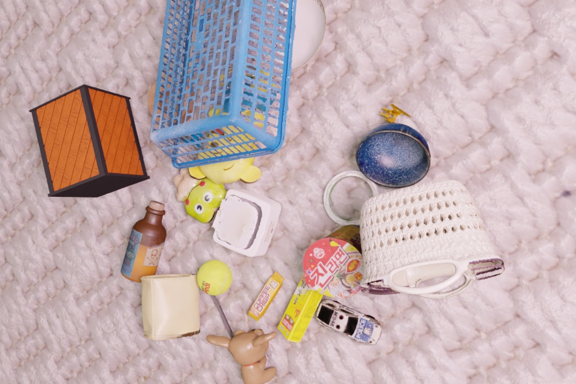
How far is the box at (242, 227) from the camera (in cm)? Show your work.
Edge pixels: (256, 195), (234, 251)
Actual span ≈ 10.7 cm
Apparent span = √((256 − 234)² + (251 − 195)²) = 60 px
Focal length ≈ 560 px
Depth = focal length × actual span ÷ apparent span = 560 × 10.7 ÷ 60 = 99.9 cm
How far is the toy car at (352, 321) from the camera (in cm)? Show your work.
Edge pixels: (317, 309), (380, 336)
Actual span ≈ 11.5 cm
Apparent span = √((380 − 317)² + (336 − 309)²) = 69 px
Depth = focal length × actual span ÷ apparent span = 560 × 11.5 ÷ 69 = 93.3 cm
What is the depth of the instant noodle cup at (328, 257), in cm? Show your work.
Edge pixels: (342, 226), (342, 297)
Actual span ≈ 11.4 cm
Apparent span = 297 − 226 = 71 px
Depth = focal length × actual span ÷ apparent span = 560 × 11.4 ÷ 71 = 89.9 cm
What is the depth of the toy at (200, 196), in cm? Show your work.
Edge pixels: (173, 179), (220, 203)
Actual span ≈ 9.9 cm
Apparent span = √((220 − 173)² + (203 − 179)²) = 53 px
Depth = focal length × actual span ÷ apparent span = 560 × 9.9 ÷ 53 = 104.6 cm
